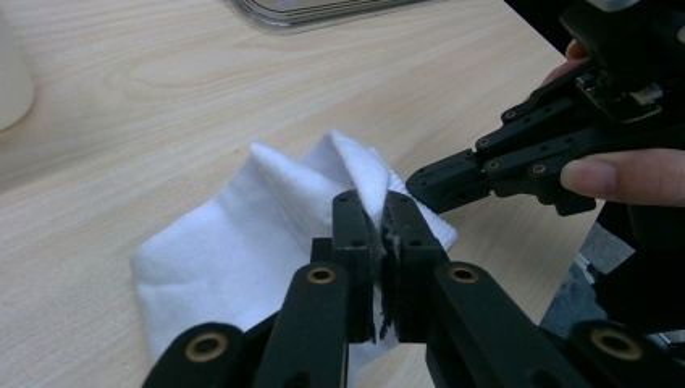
1. Answer this for the image: the spot at pixel (x=630, y=117) closer to the camera than the spot at pixel (x=437, y=333)? True or false?
false
2. What is the depth value of the spot at pixel (x=530, y=134)? Answer in cm. Reply in plain English.
The depth is 17.8 cm.
3. What's the camera's distance to the spot at pixel (x=278, y=107)? Answer in cm. Reply in plain English.
22.2 cm from the camera.
4. I'm trying to tell which is farther from the camera, the spot at pixel (x=298, y=198) or the spot at pixel (x=15, y=131). Reply in plain English.
The spot at pixel (x=15, y=131) is more distant.
